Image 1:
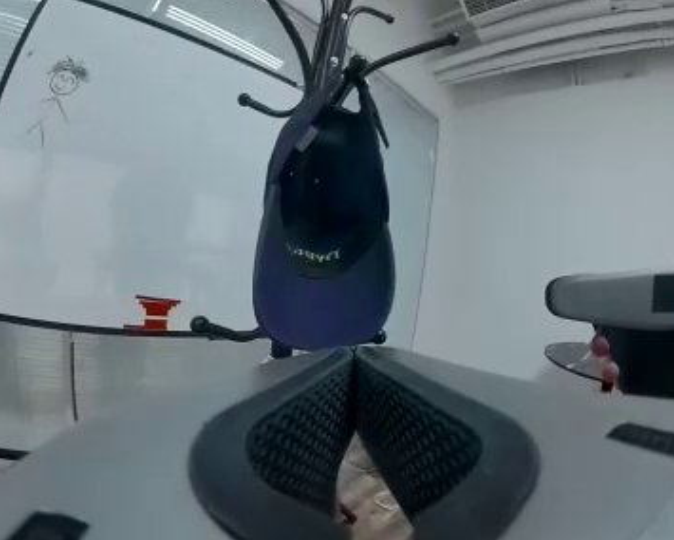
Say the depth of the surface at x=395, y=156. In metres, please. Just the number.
1.90

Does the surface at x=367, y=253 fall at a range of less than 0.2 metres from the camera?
no

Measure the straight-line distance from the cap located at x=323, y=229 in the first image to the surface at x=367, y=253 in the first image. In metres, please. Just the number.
0.06

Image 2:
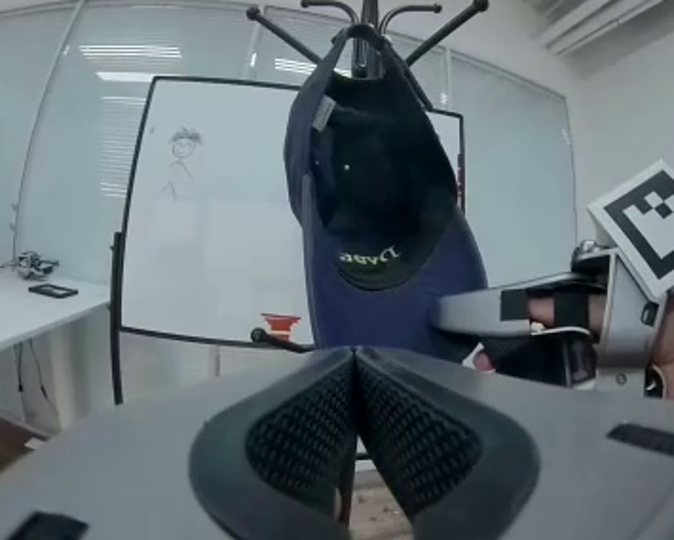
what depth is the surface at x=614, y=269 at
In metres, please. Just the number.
0.11

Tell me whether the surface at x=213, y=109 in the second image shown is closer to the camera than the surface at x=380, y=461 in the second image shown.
no

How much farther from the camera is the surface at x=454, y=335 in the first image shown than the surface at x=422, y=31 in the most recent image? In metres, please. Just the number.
0.94

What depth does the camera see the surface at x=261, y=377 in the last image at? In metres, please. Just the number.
0.09

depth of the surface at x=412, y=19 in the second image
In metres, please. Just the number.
1.26

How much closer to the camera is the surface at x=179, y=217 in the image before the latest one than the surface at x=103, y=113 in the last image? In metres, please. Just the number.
0.27

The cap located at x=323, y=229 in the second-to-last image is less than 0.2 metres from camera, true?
no

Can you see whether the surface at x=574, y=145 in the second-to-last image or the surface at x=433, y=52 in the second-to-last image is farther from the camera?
surface at x=433, y=52 in the second-to-last image

